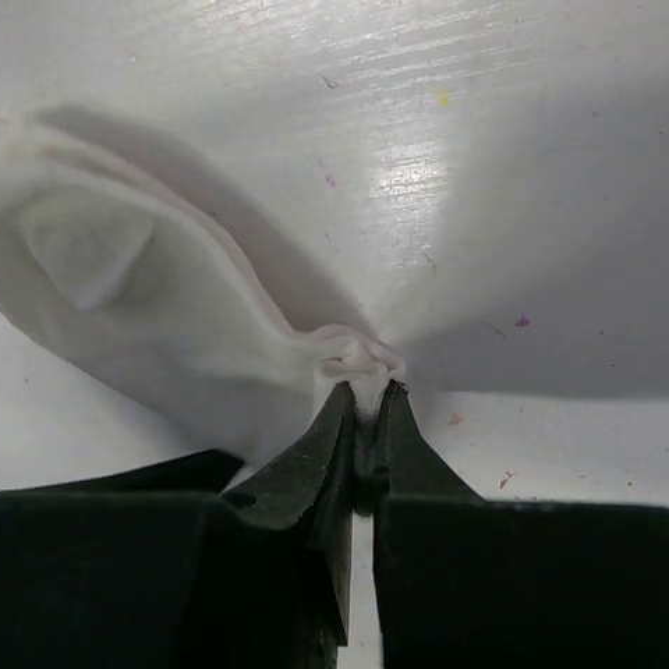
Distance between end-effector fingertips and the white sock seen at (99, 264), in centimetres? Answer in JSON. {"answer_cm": 8.9}
